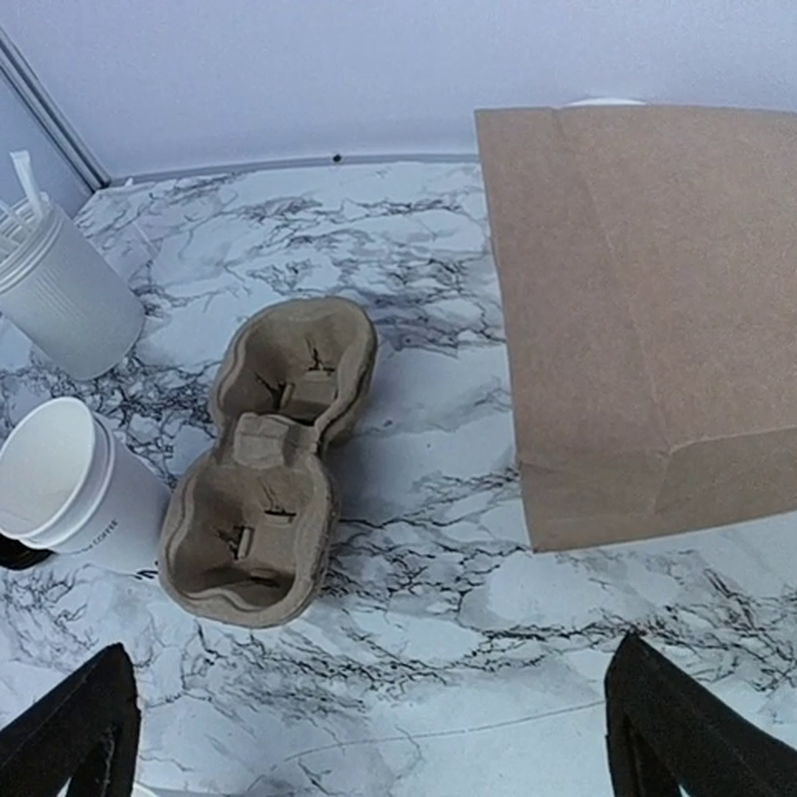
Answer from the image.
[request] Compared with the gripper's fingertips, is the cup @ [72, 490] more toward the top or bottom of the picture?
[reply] Top
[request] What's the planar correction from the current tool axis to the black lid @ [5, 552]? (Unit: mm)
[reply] 300 millimetres to the left / 206 millimetres down
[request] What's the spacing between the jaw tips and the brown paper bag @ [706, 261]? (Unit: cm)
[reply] Around 23.4 centimetres
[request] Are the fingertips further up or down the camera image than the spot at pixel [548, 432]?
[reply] Down
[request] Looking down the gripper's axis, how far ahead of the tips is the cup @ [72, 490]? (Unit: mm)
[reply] Around 171 millimetres
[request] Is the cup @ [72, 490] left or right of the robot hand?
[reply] Left
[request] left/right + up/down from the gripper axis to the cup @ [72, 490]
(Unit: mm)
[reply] 162 millimetres to the left / 85 millimetres down
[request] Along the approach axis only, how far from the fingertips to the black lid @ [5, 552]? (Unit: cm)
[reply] Around 24.2 centimetres
